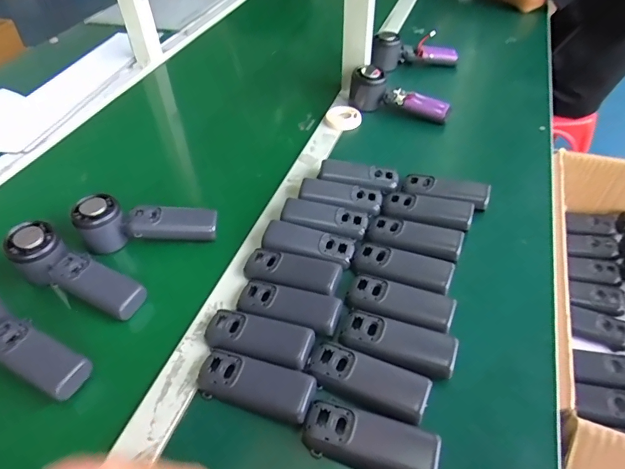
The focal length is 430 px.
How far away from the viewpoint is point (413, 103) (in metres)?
0.67

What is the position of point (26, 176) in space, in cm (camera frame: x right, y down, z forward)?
(-43.2, -8.8, 62.1)

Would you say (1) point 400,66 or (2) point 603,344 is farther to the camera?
(1) point 400,66

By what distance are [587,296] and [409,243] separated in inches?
11.00

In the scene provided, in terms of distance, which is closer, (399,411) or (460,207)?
(399,411)

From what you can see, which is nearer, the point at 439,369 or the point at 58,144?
the point at 439,369

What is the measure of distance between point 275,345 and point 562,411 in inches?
10.17

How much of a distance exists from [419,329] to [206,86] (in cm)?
62.3

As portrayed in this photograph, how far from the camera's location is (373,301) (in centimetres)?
43.4

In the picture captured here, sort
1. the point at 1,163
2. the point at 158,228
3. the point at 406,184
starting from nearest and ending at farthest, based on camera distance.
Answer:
the point at 158,228 < the point at 406,184 < the point at 1,163

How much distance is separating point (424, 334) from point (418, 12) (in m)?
0.88

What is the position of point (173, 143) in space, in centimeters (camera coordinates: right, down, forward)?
(-32.5, -21.2, 98.2)

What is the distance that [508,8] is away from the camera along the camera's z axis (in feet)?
3.25

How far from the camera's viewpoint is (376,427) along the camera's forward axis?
1.137 ft

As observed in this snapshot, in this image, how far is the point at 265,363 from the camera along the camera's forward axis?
38.5cm

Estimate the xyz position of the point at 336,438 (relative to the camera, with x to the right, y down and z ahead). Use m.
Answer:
(0.019, 0.163, 0.340)

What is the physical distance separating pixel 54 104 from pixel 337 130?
1.681ft

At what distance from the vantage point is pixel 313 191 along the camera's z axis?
0.55 metres

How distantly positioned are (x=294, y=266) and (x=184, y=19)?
0.85 metres

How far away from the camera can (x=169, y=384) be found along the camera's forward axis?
38.7 cm

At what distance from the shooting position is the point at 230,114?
80.0 cm

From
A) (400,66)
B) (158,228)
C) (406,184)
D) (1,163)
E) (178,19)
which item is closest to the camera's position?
(158,228)

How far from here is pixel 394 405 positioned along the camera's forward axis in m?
0.36
